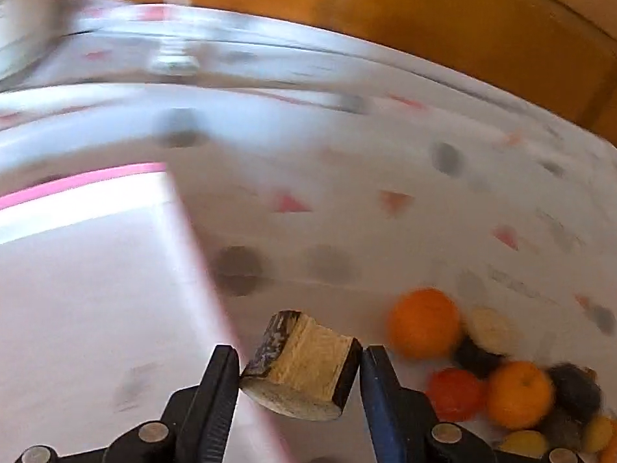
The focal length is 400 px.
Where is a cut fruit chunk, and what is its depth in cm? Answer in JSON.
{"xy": [301, 374], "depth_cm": 10.6}
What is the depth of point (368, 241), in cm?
24.9
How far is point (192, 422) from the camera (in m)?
0.077
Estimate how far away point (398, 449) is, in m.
0.071
